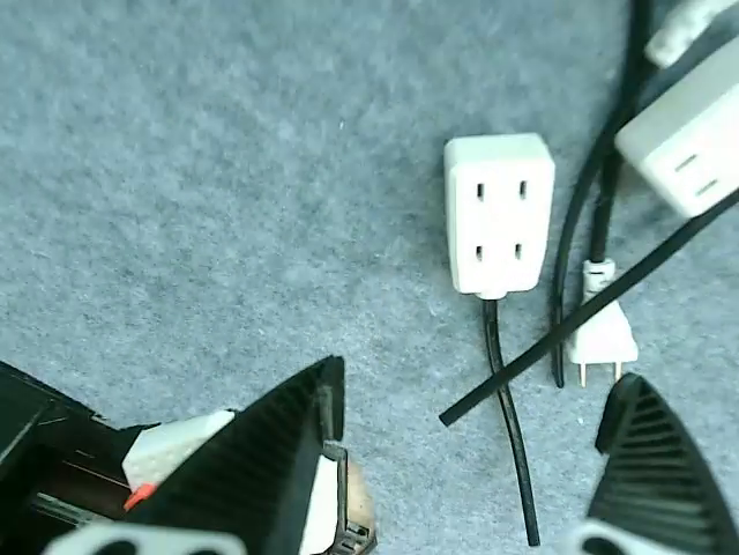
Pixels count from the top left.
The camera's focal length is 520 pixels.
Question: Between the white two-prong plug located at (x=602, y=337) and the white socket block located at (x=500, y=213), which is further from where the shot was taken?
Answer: The white two-prong plug is deeper.

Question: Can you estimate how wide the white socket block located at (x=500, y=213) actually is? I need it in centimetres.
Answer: The white socket block located at (x=500, y=213): about 3.1 cm.

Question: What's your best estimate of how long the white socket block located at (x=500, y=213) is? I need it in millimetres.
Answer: Somewhere around 52 mm.

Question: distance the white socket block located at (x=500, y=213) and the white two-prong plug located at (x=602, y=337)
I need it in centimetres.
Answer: Straight line: 6.8 cm.

